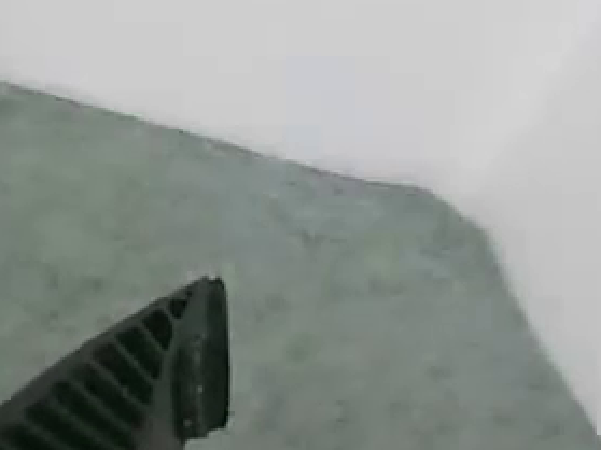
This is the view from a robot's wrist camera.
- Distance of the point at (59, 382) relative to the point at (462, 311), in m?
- Around 0.519 metres, point to point.
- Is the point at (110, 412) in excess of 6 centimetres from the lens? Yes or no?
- yes
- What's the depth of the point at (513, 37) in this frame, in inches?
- The depth is 24.9 inches.
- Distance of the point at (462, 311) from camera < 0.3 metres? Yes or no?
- no
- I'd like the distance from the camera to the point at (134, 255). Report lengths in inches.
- 18.9 inches, roughly.
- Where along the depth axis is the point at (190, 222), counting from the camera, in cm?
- Approximately 52.5 centimetres.
